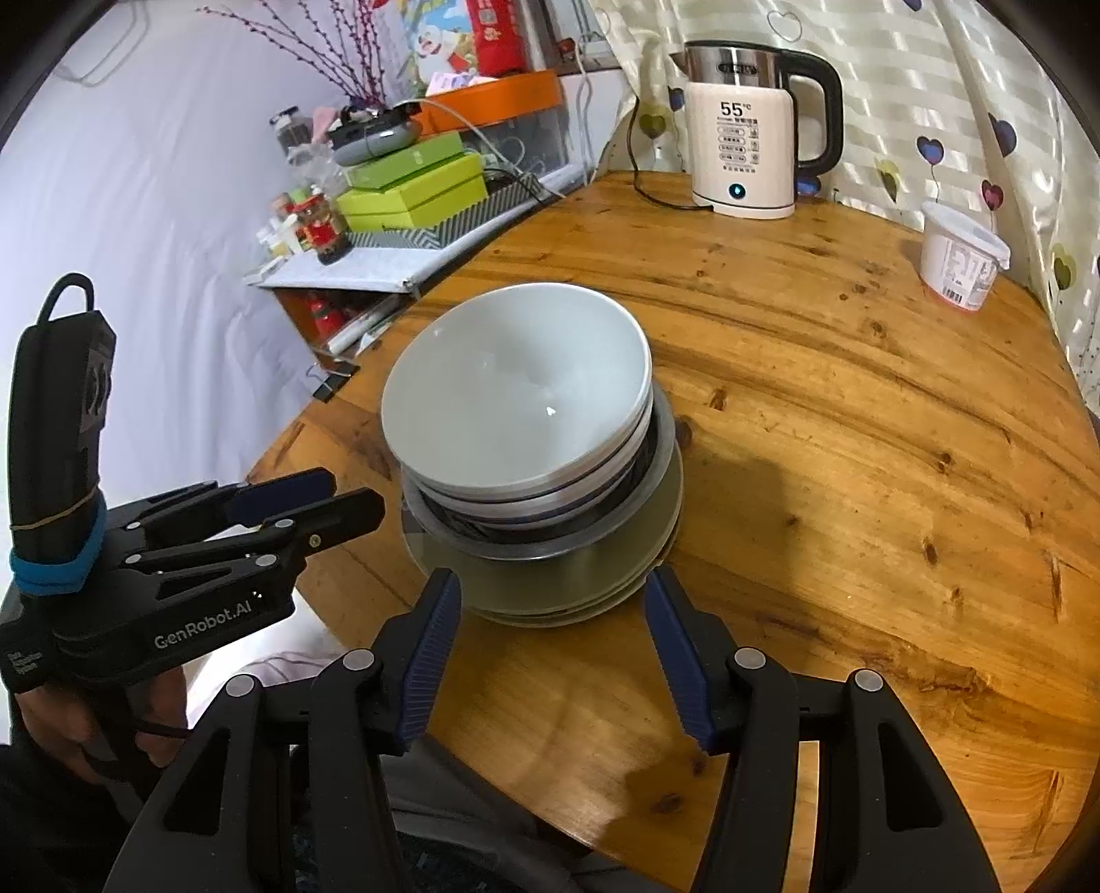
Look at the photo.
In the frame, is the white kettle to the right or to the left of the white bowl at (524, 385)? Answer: right
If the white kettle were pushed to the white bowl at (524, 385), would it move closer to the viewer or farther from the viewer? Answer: closer
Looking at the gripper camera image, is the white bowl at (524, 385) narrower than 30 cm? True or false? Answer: true
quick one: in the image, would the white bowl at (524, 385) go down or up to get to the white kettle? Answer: up
